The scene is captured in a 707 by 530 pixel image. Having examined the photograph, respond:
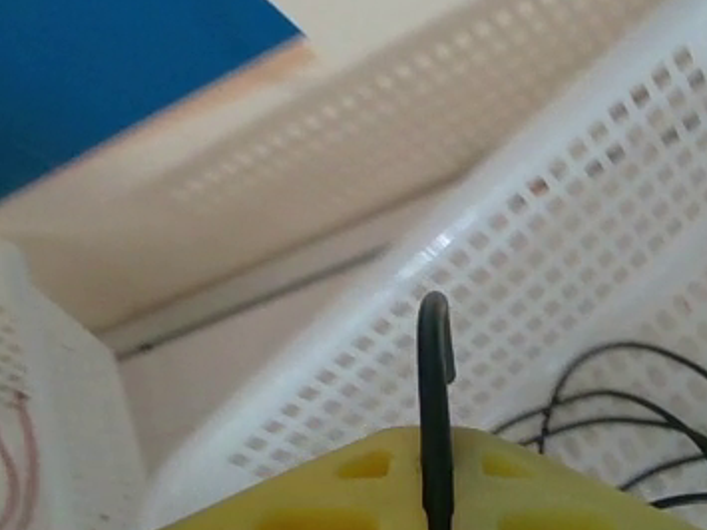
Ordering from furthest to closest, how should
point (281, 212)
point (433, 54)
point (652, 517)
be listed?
point (281, 212) > point (433, 54) > point (652, 517)

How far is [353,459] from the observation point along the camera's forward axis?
85 millimetres

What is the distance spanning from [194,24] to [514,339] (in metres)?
0.20

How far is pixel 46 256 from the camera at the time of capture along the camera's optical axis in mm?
512

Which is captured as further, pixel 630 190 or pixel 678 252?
pixel 678 252

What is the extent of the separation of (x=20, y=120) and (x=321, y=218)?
0.18m

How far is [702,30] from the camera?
0.27 metres

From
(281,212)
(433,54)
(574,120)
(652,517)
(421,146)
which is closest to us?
(652,517)

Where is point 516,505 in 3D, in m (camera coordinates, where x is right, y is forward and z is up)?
(0.015, 0.074, -0.022)

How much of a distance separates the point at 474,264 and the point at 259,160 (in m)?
0.17

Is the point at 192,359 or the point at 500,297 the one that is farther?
the point at 192,359

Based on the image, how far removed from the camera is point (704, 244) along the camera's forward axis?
0.33 metres

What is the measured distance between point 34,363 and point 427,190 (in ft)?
0.76

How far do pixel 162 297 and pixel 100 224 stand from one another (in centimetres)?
9.7

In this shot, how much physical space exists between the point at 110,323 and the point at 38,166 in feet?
0.62

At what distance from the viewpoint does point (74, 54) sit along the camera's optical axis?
35.8 centimetres

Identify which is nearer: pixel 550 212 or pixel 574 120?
pixel 574 120

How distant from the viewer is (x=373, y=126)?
41.5cm

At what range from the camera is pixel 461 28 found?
35.5cm

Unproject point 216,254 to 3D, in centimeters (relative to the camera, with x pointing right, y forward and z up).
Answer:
(-8.9, 52.5, 0.8)

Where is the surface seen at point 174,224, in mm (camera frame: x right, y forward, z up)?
(-109, 490, 26)

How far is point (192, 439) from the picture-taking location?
0.34m

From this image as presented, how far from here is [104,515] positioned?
15.55 inches
